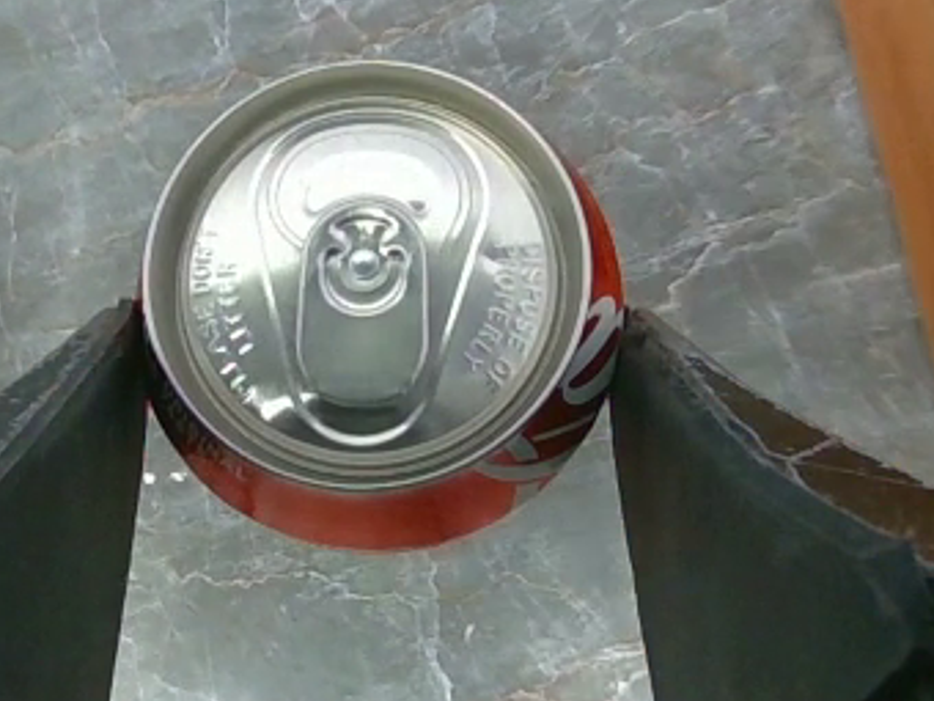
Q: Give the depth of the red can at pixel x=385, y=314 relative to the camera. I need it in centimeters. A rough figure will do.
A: 13 centimeters.
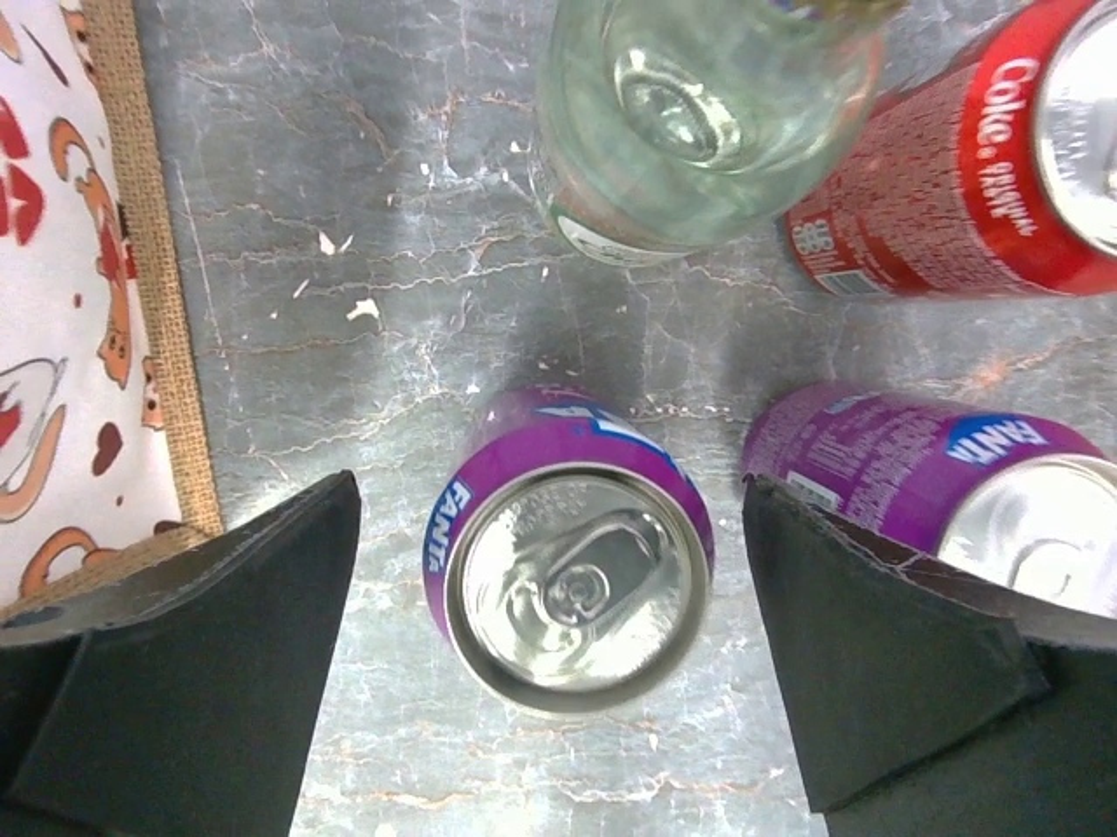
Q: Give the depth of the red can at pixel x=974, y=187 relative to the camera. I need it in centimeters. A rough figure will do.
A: 14 centimeters.
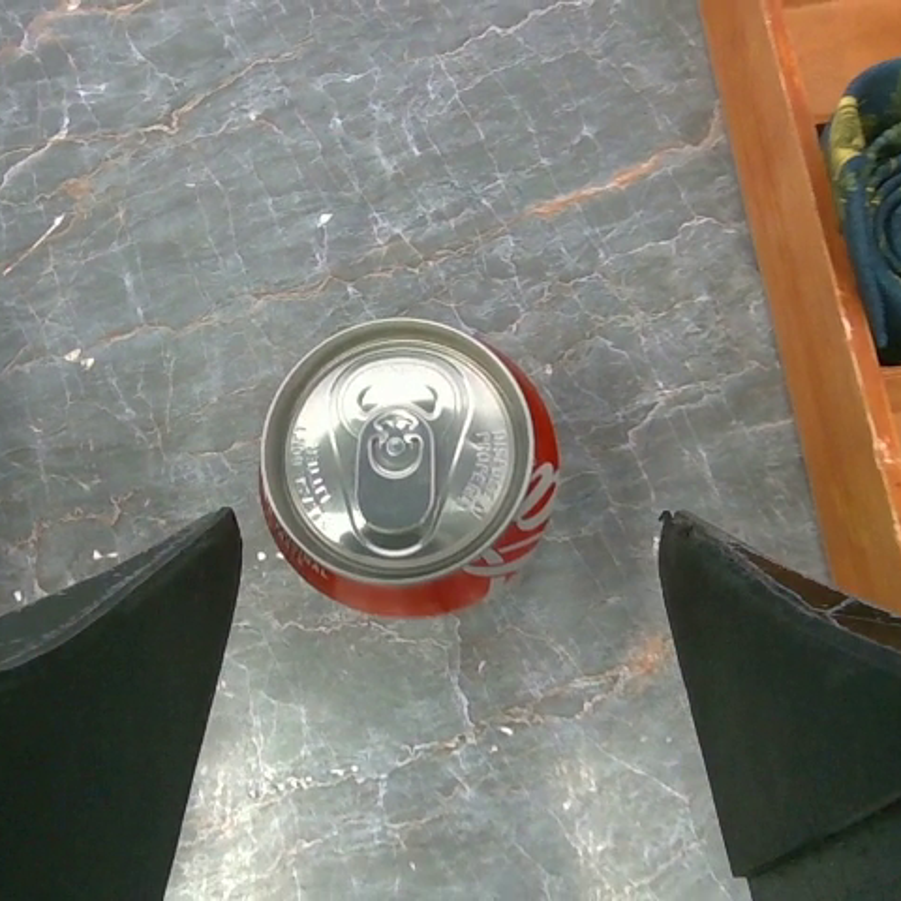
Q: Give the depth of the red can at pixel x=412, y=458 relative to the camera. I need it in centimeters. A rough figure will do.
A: 14 centimeters.
